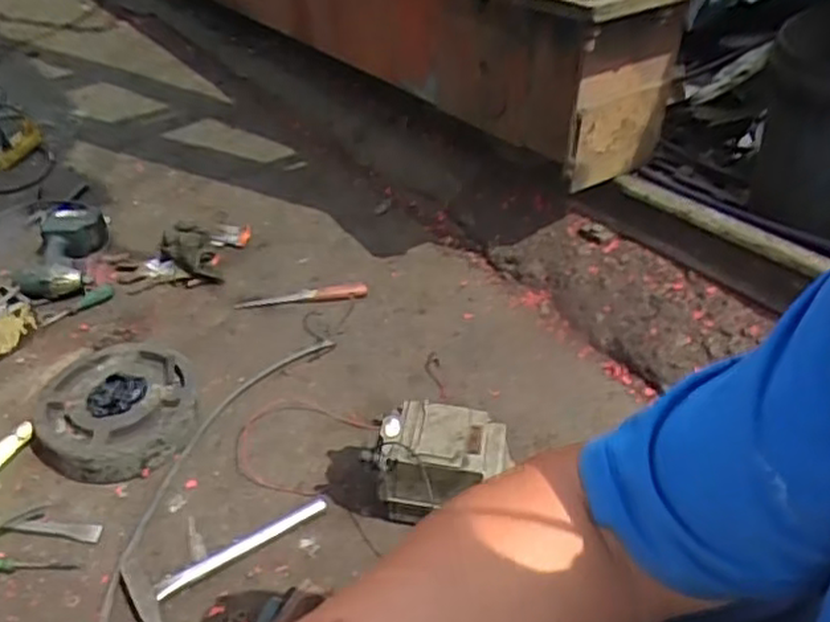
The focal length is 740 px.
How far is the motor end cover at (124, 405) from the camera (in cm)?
105.1
